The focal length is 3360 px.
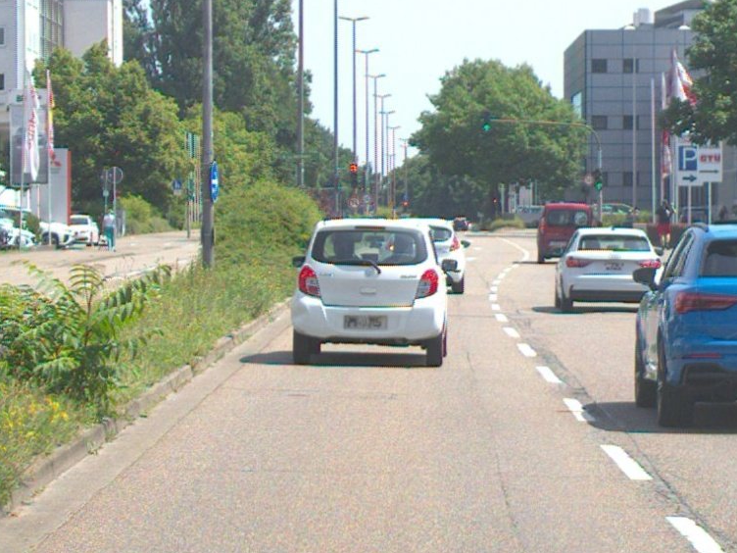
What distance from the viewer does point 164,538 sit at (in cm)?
1660

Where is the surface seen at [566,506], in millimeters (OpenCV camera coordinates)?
(1110, 1273, 18758)

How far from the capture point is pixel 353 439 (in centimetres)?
2371

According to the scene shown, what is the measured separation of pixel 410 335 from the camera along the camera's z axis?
113 feet

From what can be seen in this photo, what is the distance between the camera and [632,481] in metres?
20.6

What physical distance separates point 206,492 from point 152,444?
3.83 m

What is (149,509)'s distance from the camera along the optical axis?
18201 millimetres

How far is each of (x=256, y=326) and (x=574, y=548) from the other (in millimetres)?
23105

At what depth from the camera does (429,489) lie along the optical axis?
19650 millimetres

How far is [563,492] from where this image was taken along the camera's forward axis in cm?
1954

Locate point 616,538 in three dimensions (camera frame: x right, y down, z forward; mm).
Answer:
(1247, 1309, 16847)

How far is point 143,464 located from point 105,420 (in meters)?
1.40

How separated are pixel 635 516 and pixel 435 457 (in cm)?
430

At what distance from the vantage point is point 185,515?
17.8 meters

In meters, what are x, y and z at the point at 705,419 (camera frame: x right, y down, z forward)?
(2.53, 1.07, 25.25)

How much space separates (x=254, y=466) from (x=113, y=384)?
2.31m

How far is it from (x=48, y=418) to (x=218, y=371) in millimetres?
11623

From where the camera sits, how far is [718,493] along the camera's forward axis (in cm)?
1977
